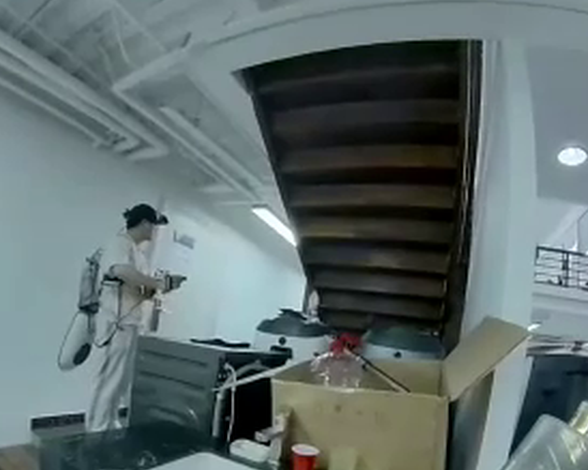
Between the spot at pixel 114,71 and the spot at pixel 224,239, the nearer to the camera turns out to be the spot at pixel 114,71.
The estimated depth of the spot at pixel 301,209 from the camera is 2.59m.
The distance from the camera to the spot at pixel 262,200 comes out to 3.73m.
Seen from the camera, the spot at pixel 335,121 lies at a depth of 2.08m.
